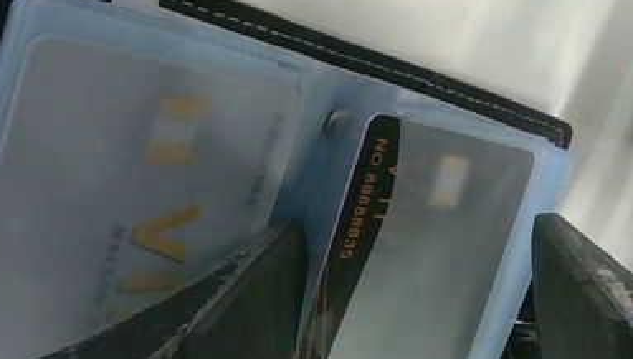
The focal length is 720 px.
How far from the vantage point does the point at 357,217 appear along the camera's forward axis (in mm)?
138

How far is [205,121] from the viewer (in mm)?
120

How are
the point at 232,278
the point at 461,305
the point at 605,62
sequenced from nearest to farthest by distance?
1. the point at 232,278
2. the point at 461,305
3. the point at 605,62

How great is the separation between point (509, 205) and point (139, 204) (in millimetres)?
85

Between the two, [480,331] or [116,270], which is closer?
[116,270]

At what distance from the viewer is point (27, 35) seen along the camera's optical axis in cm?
10.2

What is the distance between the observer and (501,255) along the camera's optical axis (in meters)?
0.168

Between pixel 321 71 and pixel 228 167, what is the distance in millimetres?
24

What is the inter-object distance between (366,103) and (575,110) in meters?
0.088

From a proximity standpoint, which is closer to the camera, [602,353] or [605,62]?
[602,353]

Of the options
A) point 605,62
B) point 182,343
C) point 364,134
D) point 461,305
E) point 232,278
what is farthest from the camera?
point 605,62

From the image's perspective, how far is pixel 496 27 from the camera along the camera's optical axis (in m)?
0.163

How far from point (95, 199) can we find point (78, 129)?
1.1 centimetres

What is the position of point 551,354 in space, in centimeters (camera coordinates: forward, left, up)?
(12.2, -4.1, -3.1)

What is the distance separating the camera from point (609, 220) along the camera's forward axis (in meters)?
0.230

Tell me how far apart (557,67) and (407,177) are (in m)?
0.068

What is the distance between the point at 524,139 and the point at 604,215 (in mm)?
85

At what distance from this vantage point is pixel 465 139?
0.483ft

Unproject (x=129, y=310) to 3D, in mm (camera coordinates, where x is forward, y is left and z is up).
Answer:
(125, 30, -21)

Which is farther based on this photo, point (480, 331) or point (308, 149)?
point (480, 331)

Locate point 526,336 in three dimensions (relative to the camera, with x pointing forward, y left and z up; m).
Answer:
(0.186, -0.056, -0.042)

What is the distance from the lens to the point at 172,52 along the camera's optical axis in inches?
4.44

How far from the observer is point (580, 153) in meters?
0.204
